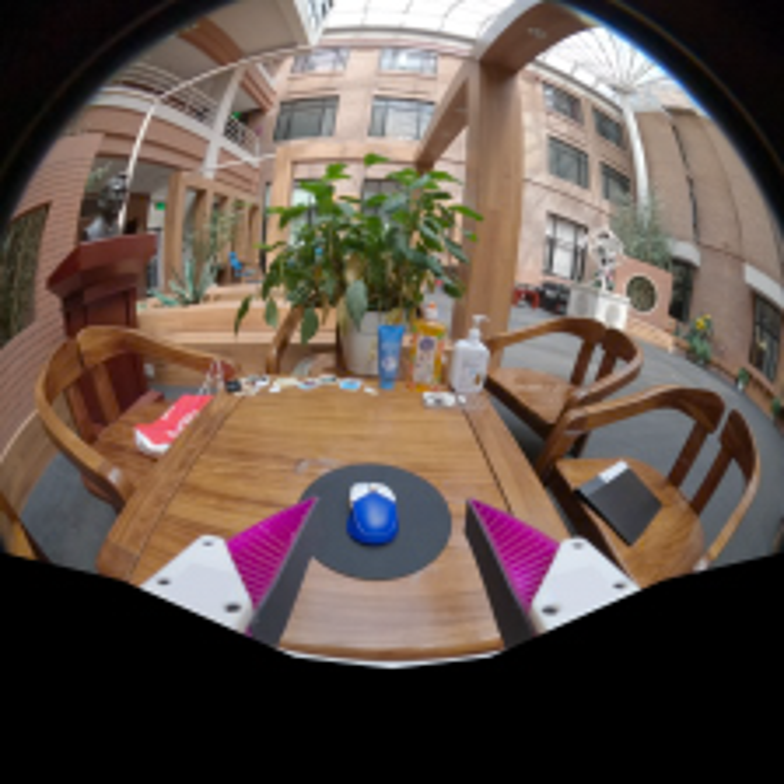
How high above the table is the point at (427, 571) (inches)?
0.0 inches.
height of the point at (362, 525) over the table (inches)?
1.2 inches.
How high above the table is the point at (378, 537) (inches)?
0.8 inches.
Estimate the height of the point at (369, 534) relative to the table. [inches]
0.9 inches.
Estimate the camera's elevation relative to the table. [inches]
12.8 inches.
